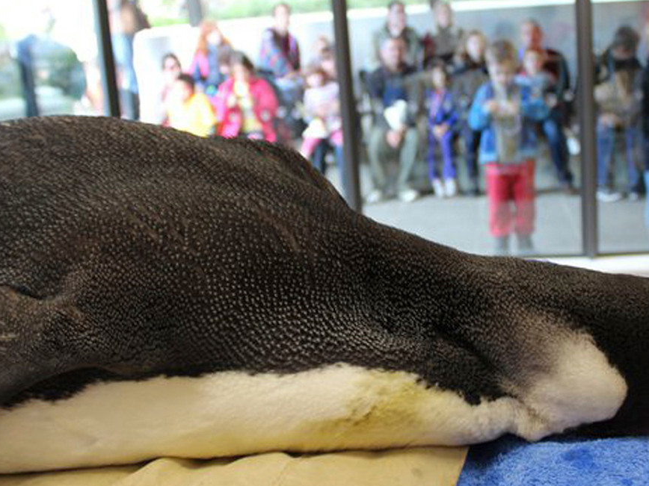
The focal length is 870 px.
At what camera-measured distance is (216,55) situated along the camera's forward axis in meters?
3.78

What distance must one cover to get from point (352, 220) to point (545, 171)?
9.84 ft

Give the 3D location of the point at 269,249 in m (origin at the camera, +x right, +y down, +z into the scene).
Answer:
(-0.04, 0.01, 0.69)

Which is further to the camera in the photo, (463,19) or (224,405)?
(463,19)

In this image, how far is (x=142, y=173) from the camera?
2.34ft

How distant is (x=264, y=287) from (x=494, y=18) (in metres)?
3.10

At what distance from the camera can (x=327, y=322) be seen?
69 cm

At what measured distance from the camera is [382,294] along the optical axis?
0.72m

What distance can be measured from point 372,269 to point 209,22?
3.24 meters

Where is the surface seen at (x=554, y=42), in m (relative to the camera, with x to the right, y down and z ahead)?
(0.93, -0.81, 3.47)

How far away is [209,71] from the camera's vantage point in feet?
12.4

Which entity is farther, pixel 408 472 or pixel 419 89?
pixel 419 89

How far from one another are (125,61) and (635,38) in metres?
2.13

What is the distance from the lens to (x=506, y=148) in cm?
361

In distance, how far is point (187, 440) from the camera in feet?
2.24

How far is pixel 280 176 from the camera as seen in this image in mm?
757

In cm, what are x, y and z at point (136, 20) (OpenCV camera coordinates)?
(-80, -95, 378)

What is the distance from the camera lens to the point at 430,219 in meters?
3.79

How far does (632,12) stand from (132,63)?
2097 millimetres

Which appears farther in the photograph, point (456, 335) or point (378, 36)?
point (378, 36)

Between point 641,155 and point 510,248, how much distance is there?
659 millimetres
